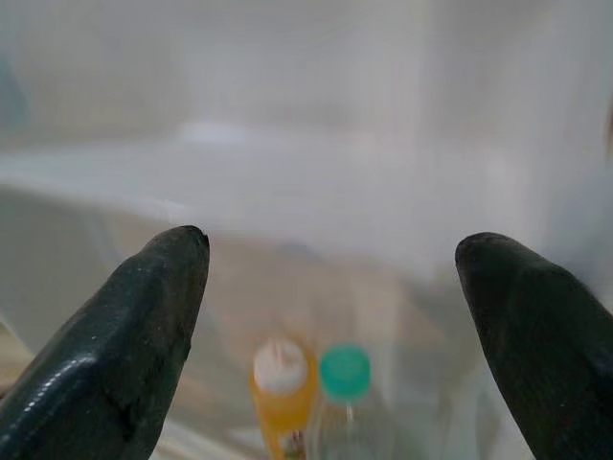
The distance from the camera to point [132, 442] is 63 mm.
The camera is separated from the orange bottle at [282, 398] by 256 mm.
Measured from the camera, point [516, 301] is 75 mm away.
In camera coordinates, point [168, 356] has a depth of 71 mm.
